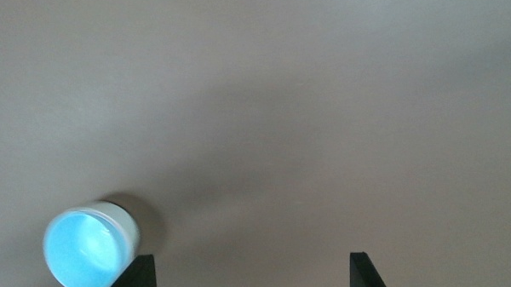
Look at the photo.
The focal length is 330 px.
Operator: Side offset from my fingertips to the light blue bowl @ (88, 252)? (Unit: centimetres) No need to be exact. Just the number. Positive means right.
Robot: -26
Operator: I need the approach-axis distance from the fingertips to the light blue bowl. (Unit: centimetres) No need to be exact. Just the number.
Robot: 31
